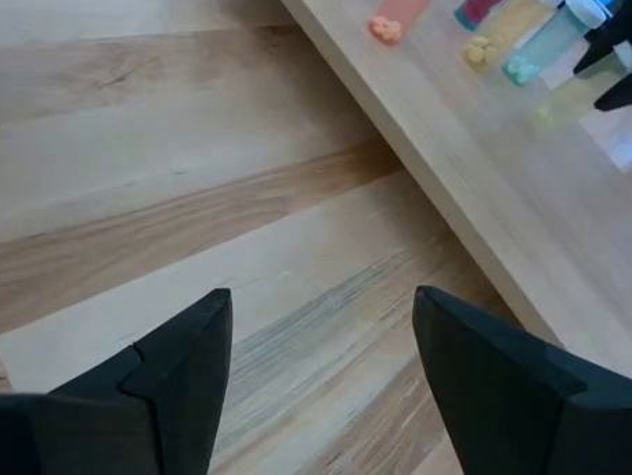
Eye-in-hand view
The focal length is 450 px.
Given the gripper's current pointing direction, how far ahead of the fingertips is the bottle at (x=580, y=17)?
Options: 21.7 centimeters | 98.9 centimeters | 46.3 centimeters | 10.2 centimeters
21.7 centimeters
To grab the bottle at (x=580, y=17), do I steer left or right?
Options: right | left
right
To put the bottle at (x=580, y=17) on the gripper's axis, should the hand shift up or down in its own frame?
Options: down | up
up
